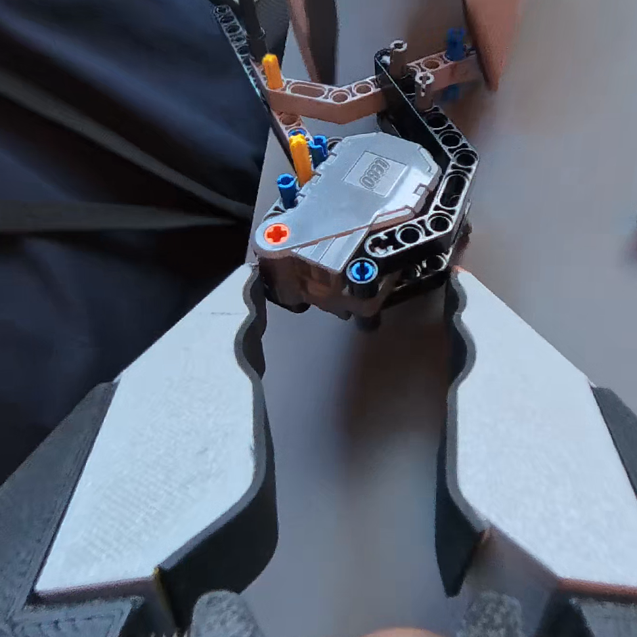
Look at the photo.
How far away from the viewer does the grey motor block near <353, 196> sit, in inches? 5.2
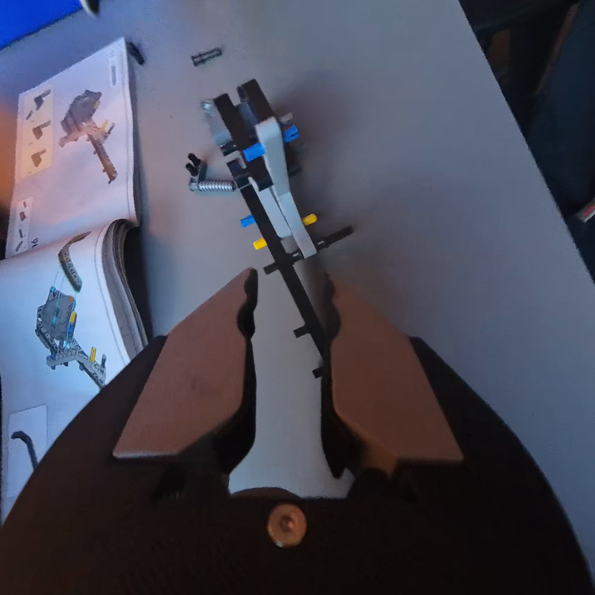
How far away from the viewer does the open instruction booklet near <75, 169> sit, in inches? 10.5
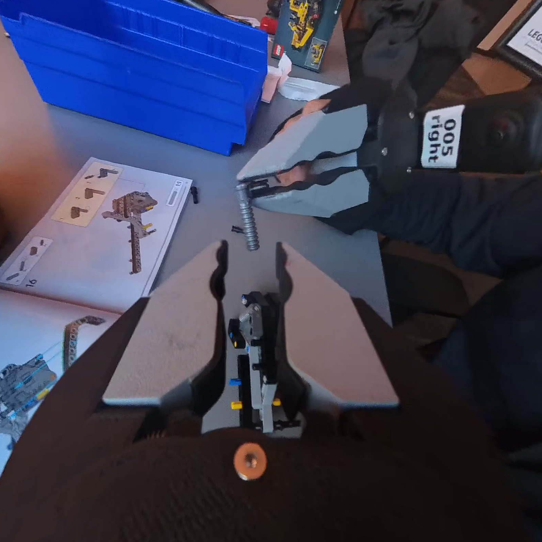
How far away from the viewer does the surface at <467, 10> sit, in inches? 32.5
